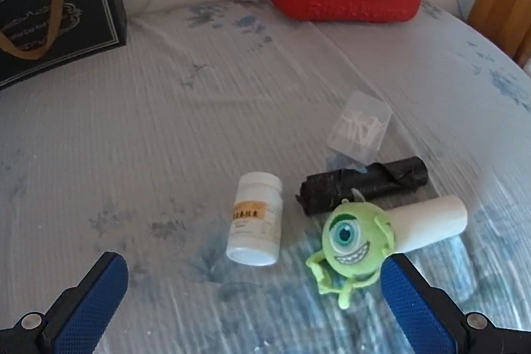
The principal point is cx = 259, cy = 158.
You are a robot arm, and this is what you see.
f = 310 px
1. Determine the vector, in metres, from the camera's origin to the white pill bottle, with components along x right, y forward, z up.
(-0.001, 0.250, -0.063)
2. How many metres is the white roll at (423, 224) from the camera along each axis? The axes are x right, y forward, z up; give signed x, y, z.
(0.163, 0.262, -0.058)
